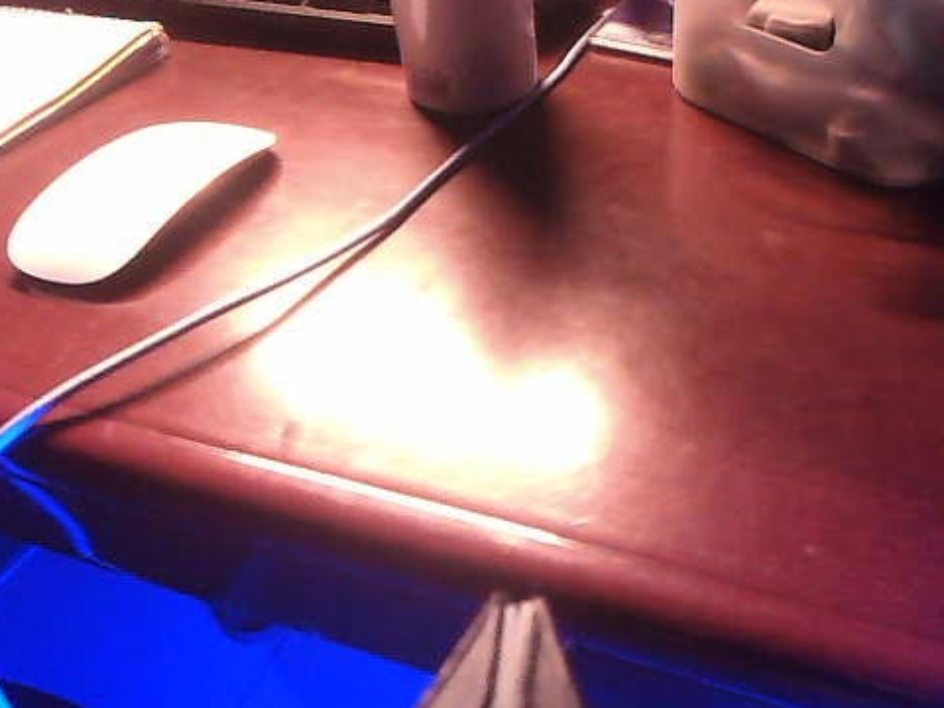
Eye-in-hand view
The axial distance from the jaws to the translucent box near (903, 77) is 27 centimeters.
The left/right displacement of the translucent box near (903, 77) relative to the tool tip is 12 centimeters to the right.
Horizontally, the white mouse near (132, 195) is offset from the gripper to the left.
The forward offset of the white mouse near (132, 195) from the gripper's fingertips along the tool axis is 26 centimeters.
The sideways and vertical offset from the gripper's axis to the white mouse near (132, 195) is 18 centimeters to the left and 7 centimeters down.
